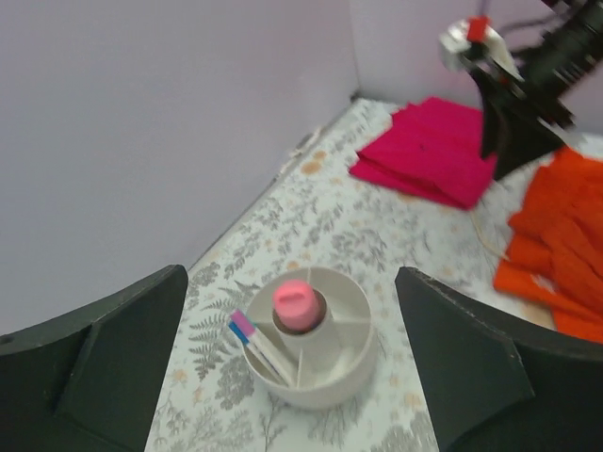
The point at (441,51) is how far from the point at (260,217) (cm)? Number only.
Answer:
40.0
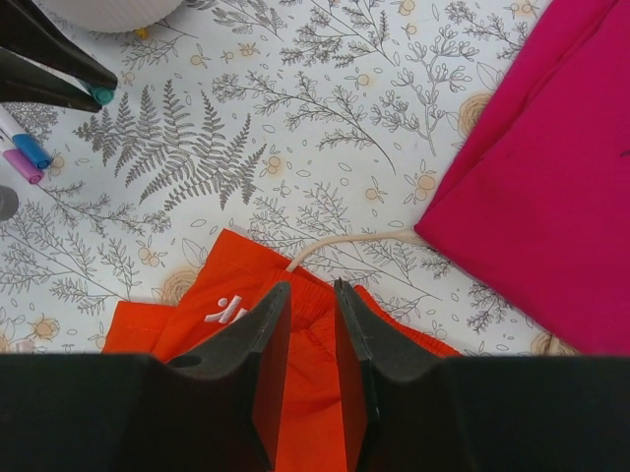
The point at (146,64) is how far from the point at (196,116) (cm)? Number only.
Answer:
6.2
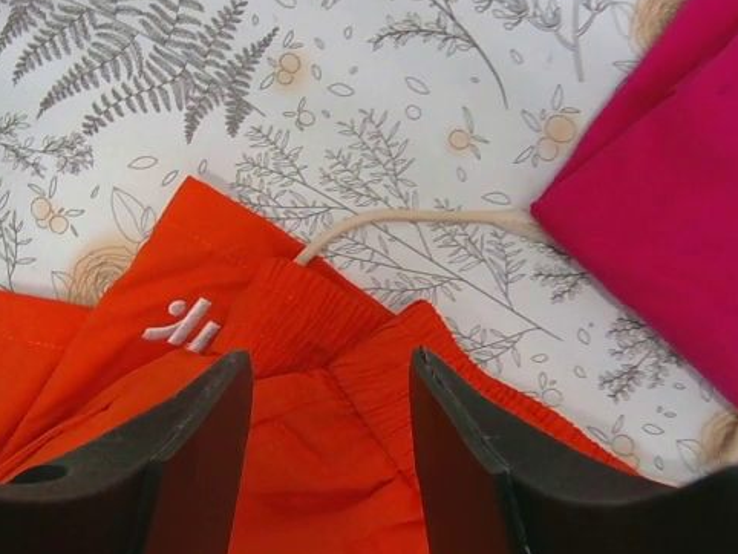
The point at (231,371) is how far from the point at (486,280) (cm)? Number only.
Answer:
15.7
